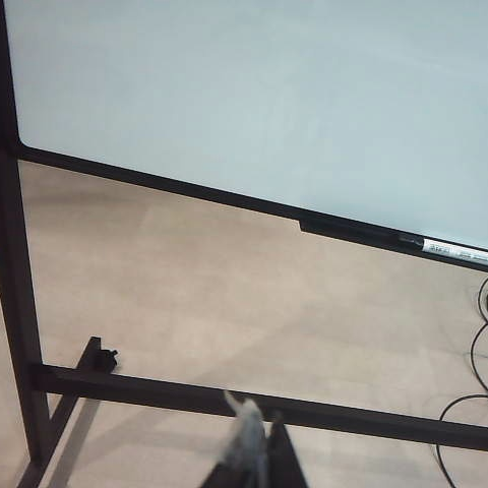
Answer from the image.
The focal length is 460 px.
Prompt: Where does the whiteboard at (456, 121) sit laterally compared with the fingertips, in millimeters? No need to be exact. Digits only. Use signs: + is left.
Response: -149

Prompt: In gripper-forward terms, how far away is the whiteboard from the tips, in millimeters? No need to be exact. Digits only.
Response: 388

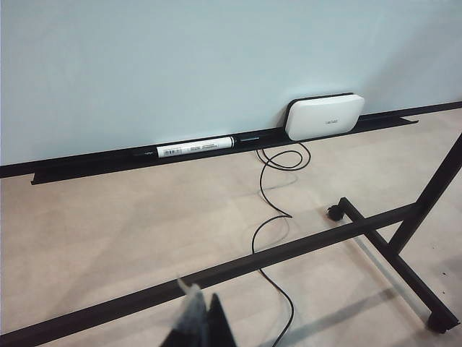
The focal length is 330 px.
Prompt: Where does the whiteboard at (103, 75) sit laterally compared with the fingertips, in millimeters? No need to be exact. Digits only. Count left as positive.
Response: 137

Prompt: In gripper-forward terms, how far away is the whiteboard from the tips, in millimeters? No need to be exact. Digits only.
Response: 294

